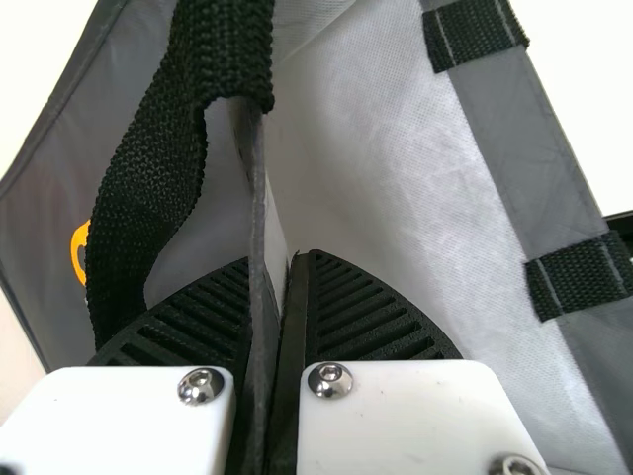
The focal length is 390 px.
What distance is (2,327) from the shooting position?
1.144 feet
